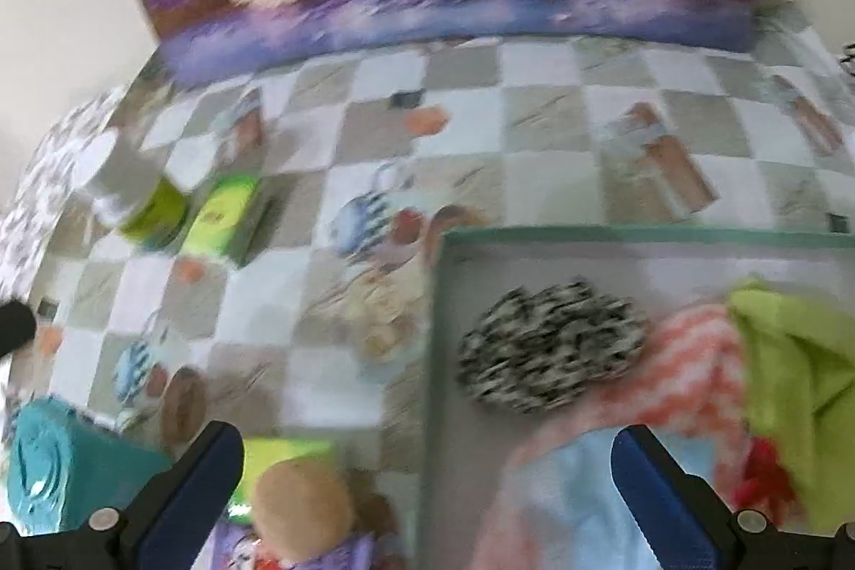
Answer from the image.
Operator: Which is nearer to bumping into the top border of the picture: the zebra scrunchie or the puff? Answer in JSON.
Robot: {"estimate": "the zebra scrunchie"}
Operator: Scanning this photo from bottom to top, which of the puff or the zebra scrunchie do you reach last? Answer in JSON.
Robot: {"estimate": "the zebra scrunchie"}
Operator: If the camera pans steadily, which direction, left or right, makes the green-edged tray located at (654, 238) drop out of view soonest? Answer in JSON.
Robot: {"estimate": "left"}
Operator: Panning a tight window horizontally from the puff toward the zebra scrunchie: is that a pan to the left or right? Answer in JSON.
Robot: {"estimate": "right"}
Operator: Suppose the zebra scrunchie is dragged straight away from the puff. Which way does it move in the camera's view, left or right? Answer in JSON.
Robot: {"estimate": "right"}
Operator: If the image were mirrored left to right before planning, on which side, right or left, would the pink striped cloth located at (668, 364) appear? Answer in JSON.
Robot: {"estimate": "left"}
